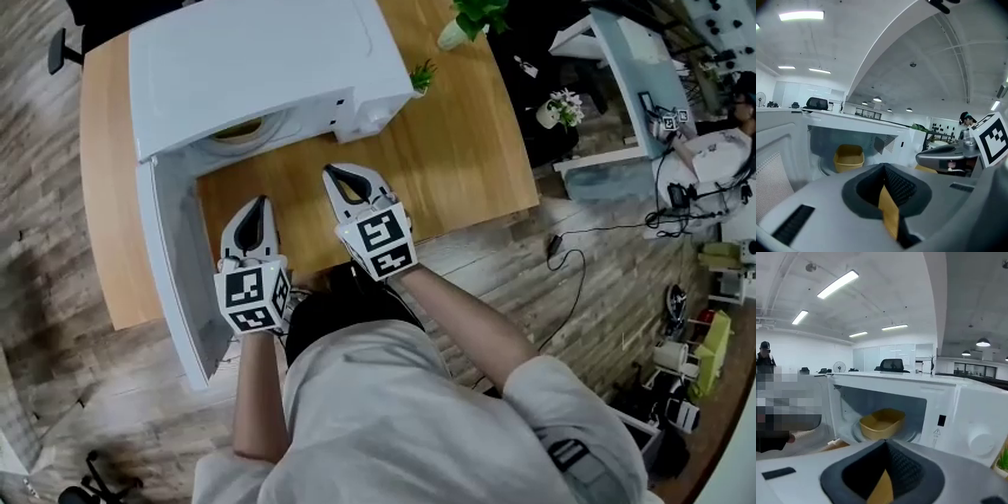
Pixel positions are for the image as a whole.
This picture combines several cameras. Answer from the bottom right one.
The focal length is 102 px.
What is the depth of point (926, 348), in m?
4.815
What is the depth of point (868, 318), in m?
4.524
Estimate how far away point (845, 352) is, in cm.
606.9
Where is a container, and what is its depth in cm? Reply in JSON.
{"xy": [881, 422], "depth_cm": 41.1}
